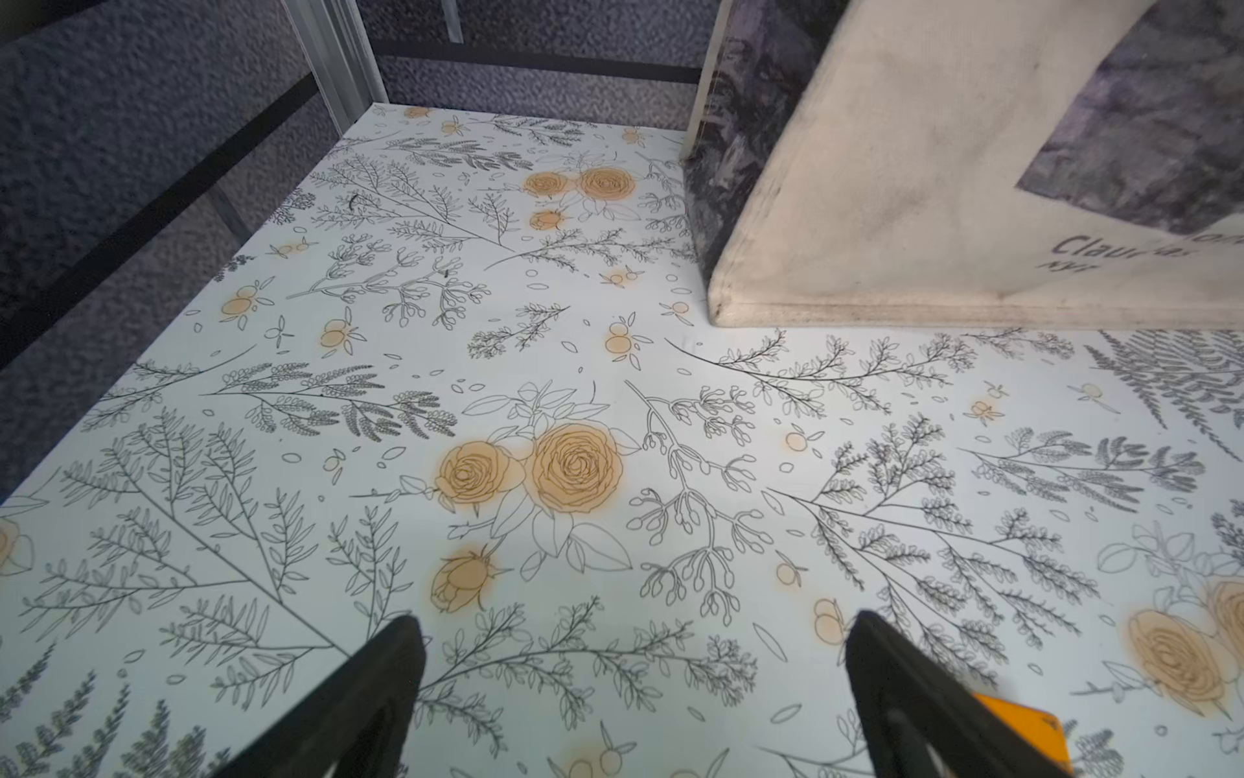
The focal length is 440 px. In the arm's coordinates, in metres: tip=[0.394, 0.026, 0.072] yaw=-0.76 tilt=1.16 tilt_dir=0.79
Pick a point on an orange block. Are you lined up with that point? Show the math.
Orange block: at (1038, 727)
Where the gripper would land if it went straight down: (620, 679)
Error right in the image ≈ 0.121 m
Error up in the image ≈ -0.013 m
Image right, in the arm's axes = (cos(yaw), sin(yaw)) = (cos(-0.76), sin(-0.76)) = (0.725, -0.689)
Image up, in the arm's axes = (-sin(yaw), cos(yaw)) = (0.689, 0.725)
Move = error right × image right + error up × image up = 0.121 × (0.725, -0.689) + (-0.013) × (0.689, 0.725) = (0.079, -0.093) m
New position = tip + move = (0.394, 0.026) + (0.079, -0.093) = (0.473, -0.067) m
Distance to move = √(0.079² + (-0.093)²) = 0.122 m
Lined up (within 0.02 m)? 0.122 ≥ 0.02, so no
